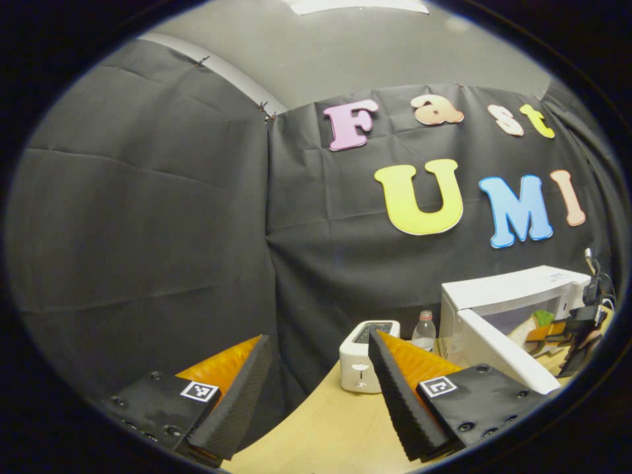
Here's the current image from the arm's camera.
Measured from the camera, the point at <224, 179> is 28.1 in away.
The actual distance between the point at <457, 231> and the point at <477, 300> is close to 15.3 in.
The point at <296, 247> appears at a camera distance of 34.0 in.
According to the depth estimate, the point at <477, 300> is 14.0 in from the camera.
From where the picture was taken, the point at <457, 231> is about 25.9 in away.
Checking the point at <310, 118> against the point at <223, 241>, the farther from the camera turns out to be the point at <310, 118>.
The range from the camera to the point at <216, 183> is 26.8 in.
